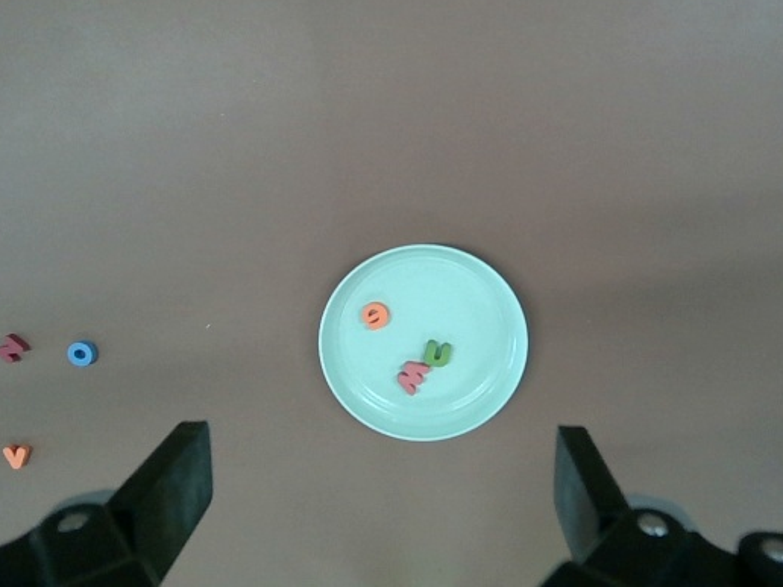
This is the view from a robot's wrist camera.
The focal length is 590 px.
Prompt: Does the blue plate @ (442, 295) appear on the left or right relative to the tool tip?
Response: Right, that's it.

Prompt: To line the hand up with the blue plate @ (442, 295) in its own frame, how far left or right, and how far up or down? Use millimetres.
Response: Move 29 millimetres to the right and 54 millimetres down.

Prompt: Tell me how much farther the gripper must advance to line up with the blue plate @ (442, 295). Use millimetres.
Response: Roughly 399 millimetres.

